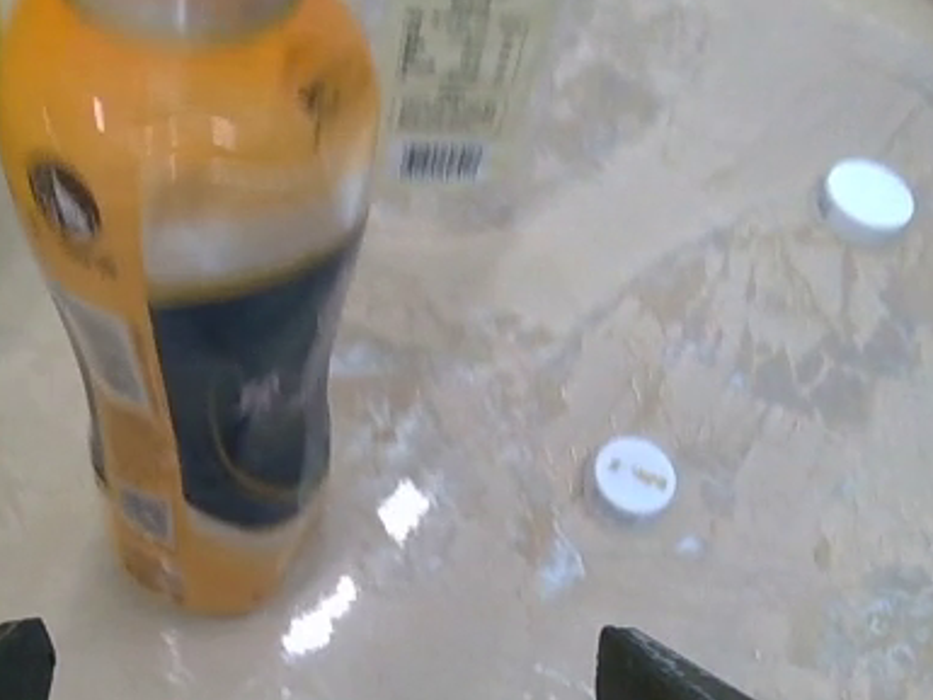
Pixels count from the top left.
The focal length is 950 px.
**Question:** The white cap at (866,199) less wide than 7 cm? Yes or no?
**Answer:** yes

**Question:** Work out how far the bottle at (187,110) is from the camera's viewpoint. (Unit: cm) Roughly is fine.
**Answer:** about 13 cm

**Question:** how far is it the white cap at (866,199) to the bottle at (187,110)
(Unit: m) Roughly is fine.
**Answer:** about 0.36 m

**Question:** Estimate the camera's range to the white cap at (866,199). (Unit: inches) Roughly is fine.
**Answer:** about 16 in

